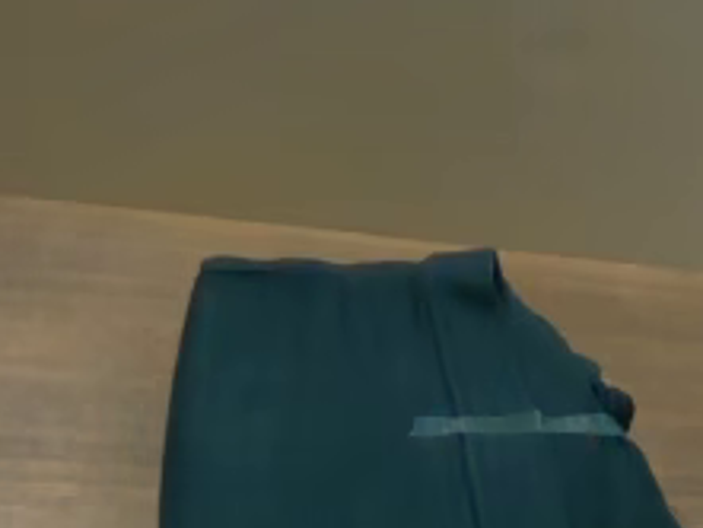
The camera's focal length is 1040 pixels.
- Find the difference in distance from the camera, the point at <189, 205> versus the point at <348, 306>. Answer in mm. Format: JSON
- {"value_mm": 202}
- The point at <437, 103> — depth in mm? Format: JSON
- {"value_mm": 595}
- Next, the distance between the point at <233, 472> and the point at <437, 103>. Answer in mm. Format: JSON
- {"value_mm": 309}
- Determine whether the point at <421, 462> is positioned at a distance of less than 660 millimeters from the camera. Format: JSON
- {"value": true}
- Which would the camera see as farther away: the point at <154, 354> or the point at <233, 472>? Format: JSON
- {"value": "point at <154, 354>"}
- Is the camera more than 380 millimeters away from the point at <456, 141>? Format: JSON
- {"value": true}
